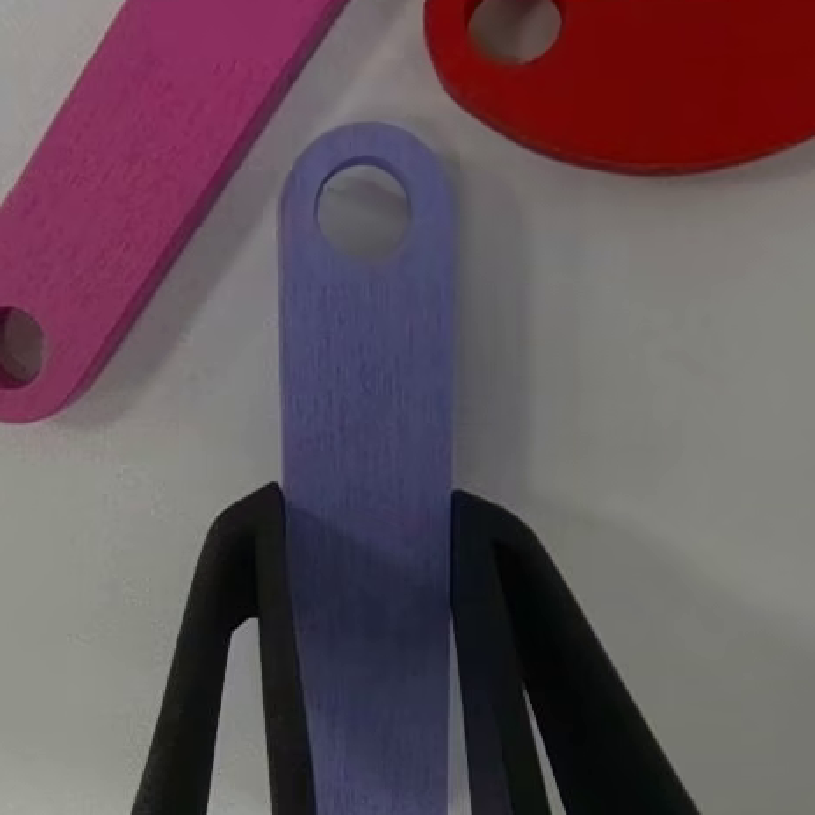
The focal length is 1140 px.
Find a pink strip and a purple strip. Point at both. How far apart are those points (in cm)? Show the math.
Pink strip: pixel (144, 158), depth ≈ 11.9 cm
Purple strip: pixel (366, 350), depth ≈ 11.3 cm
Offset across the image ≈ 3.1 cm
Depth offset = 11.9 - 11.3 = 0.6 cm
Distance = √(offset across the image² + depth offset²) = √(3.1² + 0.6²) = 3.2 cm
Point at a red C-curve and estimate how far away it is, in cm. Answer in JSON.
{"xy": [715, 67], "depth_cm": 11.2}
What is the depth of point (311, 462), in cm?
11.6
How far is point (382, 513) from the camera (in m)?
0.117
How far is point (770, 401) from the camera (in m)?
0.124
